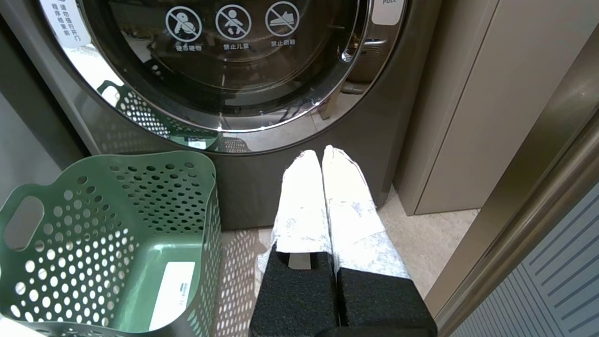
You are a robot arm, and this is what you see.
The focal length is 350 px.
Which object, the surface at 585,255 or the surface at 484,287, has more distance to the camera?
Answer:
I think the surface at 484,287.
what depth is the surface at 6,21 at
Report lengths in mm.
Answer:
It's 490 millimetres away.
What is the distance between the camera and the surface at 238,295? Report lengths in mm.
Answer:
That's 759 millimetres.
